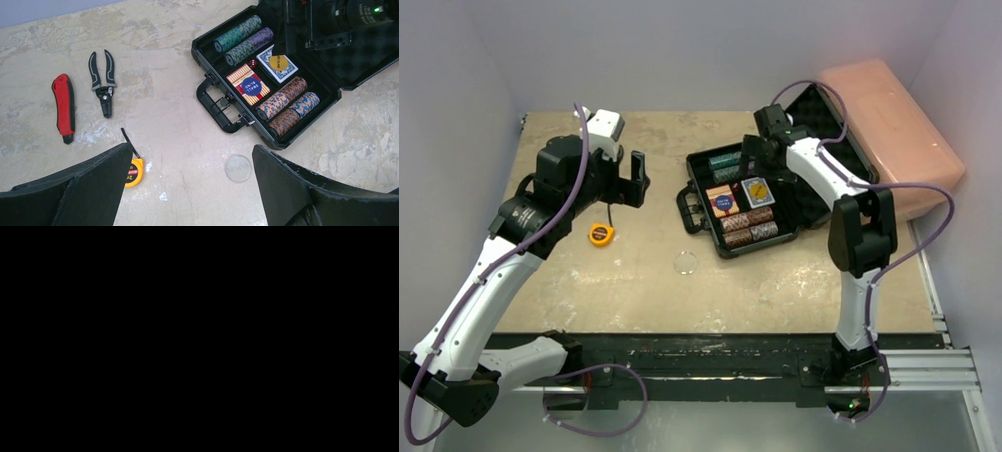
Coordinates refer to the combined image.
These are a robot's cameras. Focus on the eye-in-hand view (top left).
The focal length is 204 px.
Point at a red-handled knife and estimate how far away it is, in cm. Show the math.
Pixel: (63, 106)
Edges: (60, 75), (70, 143)
Apparent span = sqrt((70 - 60)**2 + (143 - 75)**2) = 69 px
Actual span ~ 16.0 cm
Depth = focal length * actual span / apparent span = 204 * 16.0 / 69 = 47.3 cm
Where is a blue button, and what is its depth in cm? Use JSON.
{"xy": [248, 85], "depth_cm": 48.1}
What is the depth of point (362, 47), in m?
0.441
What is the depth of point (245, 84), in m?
0.481
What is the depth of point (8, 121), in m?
0.445
